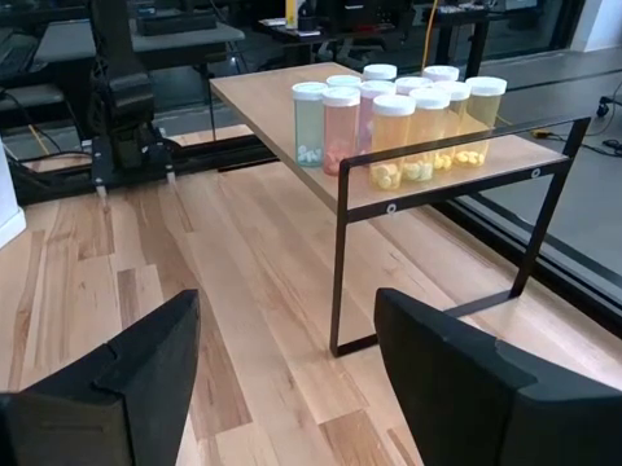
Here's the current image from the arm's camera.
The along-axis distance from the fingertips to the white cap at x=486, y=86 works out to 212 mm.
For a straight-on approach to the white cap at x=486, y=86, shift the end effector 150 mm to the right and 49 mm up.
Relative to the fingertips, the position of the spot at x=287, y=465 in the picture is lower.
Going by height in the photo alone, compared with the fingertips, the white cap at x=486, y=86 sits higher.
